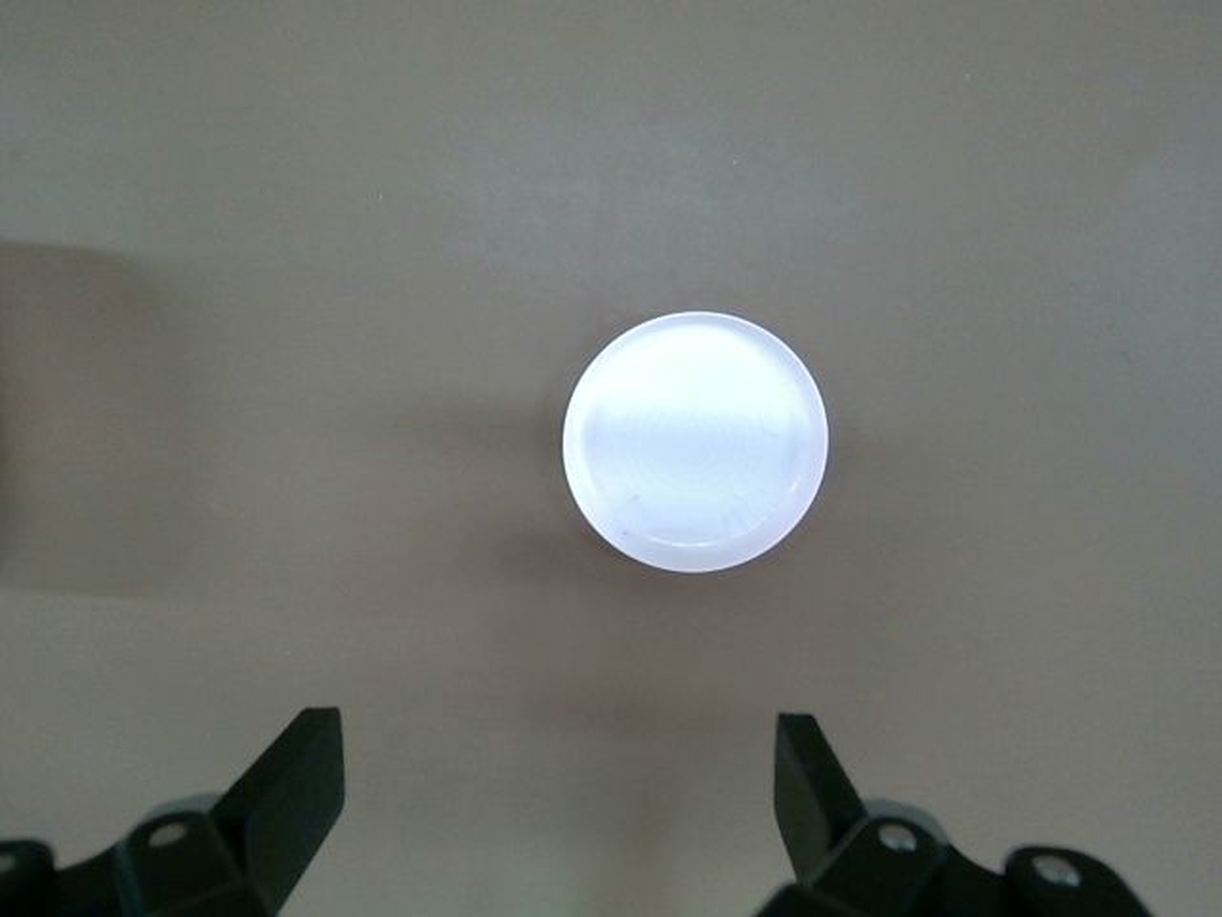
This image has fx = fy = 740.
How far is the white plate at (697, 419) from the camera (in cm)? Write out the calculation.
True size ≈ 18.4 cm
Edge pixels: (602, 535), (787, 350)
Apparent size = sqrt((787 - 602)^2 + (535 - 350)^2) = 262 px
Distance = focal length * true size / apparent size = 740 * 18.4 / 262 = 52.0 cm
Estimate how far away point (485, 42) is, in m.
0.480
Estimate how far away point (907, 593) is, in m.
0.552
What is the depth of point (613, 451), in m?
0.529
